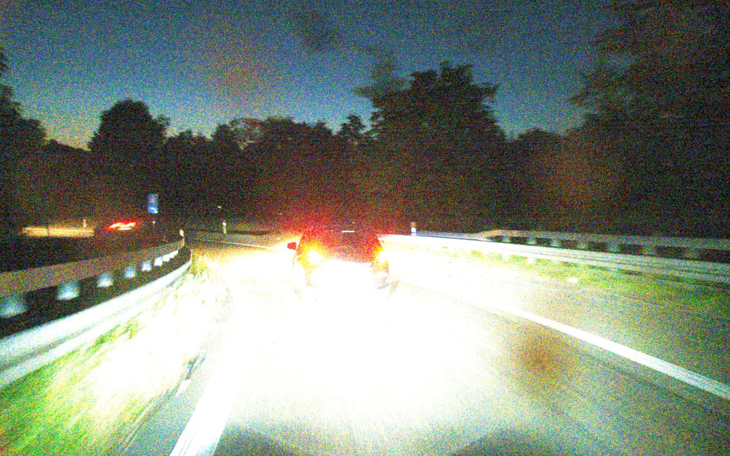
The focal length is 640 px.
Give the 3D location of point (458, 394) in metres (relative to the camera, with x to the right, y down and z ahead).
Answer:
(0.93, 1.58, 6.33)

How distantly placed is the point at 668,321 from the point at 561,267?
20.1 feet

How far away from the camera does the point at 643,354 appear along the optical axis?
7.93 m

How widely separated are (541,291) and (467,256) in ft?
23.8

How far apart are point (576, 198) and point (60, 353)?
53094mm

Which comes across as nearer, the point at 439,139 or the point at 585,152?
the point at 439,139

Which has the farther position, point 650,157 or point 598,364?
point 650,157

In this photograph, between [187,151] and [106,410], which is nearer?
[106,410]

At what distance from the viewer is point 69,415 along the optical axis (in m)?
4.79

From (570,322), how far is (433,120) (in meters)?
23.1

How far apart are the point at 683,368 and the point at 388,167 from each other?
83.8 feet

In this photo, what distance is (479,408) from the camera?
5.86 metres

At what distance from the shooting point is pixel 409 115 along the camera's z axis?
1248 inches

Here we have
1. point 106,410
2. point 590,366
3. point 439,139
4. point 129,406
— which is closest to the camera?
point 106,410

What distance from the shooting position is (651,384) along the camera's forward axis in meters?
6.53

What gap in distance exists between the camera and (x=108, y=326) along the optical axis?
21.2 ft

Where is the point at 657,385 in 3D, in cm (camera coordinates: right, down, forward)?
(300, 154, 648)

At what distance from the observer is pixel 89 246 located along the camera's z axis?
41.0 meters

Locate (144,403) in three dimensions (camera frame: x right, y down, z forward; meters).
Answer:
(-1.84, 1.40, 5.34)

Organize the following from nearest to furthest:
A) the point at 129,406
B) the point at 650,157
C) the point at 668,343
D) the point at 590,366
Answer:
the point at 129,406
the point at 590,366
the point at 668,343
the point at 650,157

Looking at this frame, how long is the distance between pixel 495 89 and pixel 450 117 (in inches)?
149

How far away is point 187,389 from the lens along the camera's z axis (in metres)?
6.83

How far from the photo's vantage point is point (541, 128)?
69239 mm
